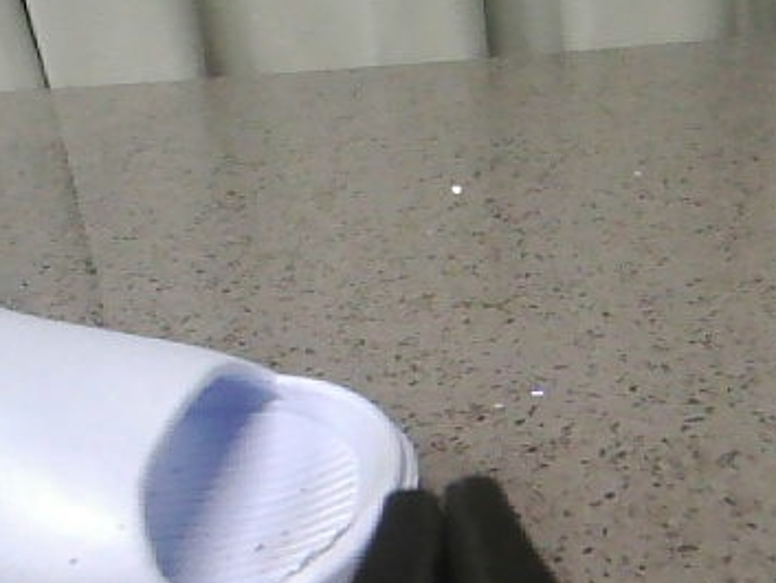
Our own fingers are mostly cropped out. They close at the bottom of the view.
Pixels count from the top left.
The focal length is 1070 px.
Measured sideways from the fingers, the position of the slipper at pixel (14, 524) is 7.7 centimetres left.
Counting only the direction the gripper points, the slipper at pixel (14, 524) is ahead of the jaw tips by 6.9 centimetres.
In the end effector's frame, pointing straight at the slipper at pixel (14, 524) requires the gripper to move down.
